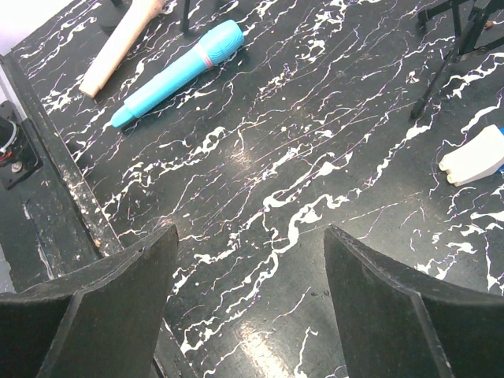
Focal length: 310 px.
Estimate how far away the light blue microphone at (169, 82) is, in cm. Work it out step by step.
Real size ≈ 23.5 cm
Opposite edges: (115, 127), (239, 27)
Apparent size = √((239 − 115)² + (127 − 27)²) = 159 px
Distance from the camera = focal length × real size ÷ apparent size = 310 × 23.5 ÷ 159 = 45.8 cm
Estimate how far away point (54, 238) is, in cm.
43.1
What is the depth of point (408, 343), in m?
0.070
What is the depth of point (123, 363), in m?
0.089
